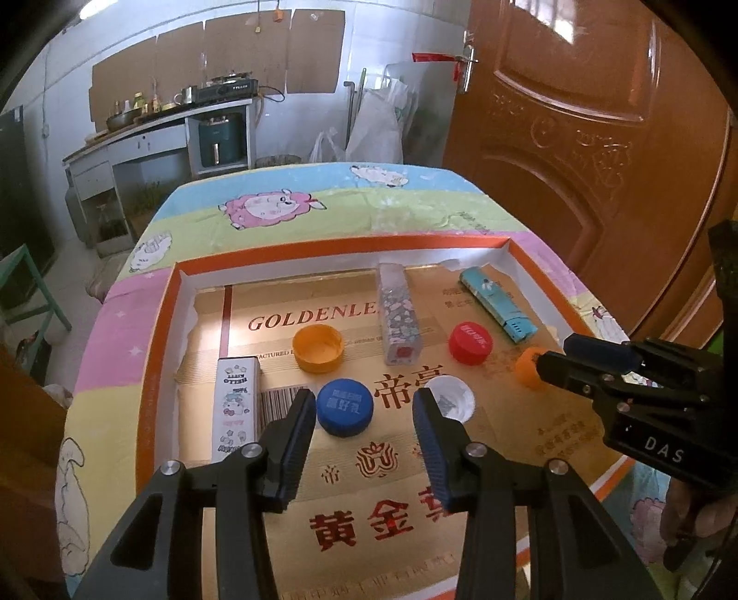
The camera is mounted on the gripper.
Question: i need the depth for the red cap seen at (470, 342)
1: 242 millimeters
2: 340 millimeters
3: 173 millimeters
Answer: 3: 173 millimeters

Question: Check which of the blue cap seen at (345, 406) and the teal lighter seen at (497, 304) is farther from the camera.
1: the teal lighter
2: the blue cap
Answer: 1: the teal lighter

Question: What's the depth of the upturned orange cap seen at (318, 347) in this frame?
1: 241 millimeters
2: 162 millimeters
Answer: 2: 162 millimeters

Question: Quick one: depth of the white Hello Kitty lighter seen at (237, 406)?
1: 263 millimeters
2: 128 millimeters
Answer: 2: 128 millimeters

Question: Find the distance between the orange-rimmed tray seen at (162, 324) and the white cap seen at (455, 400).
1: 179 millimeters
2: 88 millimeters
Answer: 1: 179 millimeters

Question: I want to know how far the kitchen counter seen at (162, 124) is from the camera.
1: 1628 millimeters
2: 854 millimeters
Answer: 2: 854 millimeters

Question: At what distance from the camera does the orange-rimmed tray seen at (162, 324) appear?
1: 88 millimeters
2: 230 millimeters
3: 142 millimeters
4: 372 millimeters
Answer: 3: 142 millimeters

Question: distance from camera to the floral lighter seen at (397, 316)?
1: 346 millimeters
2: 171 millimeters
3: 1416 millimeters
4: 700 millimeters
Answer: 2: 171 millimeters

